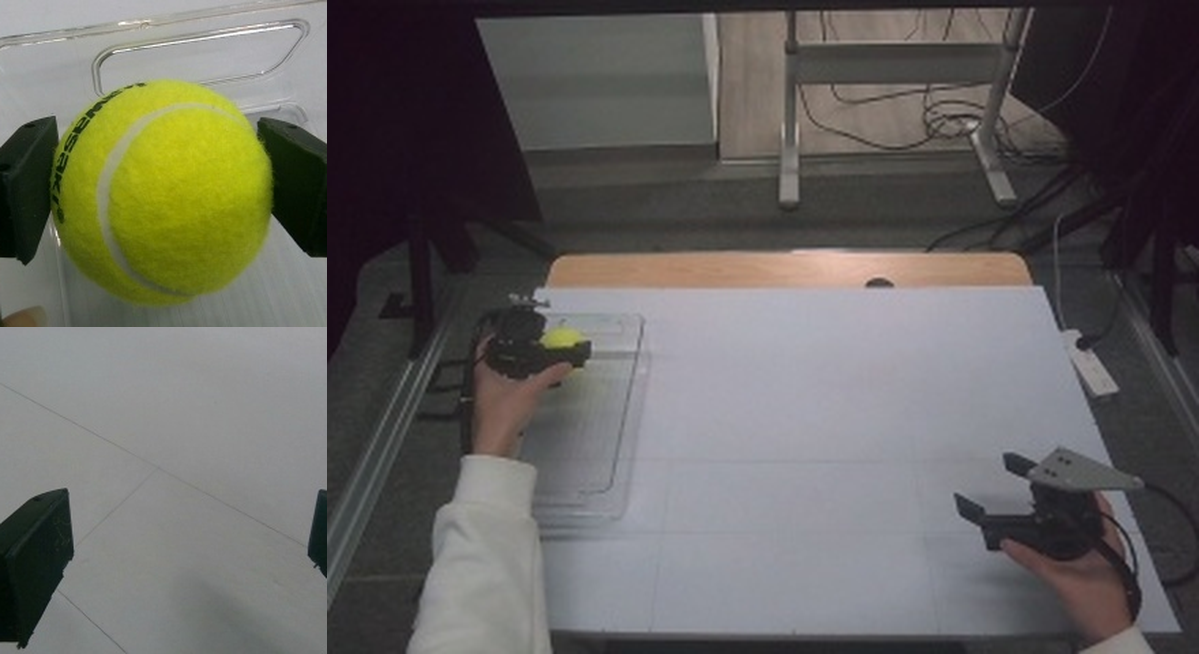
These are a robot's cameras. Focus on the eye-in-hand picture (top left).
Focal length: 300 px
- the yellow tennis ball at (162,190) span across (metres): 0.054
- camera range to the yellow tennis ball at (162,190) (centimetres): 5.8
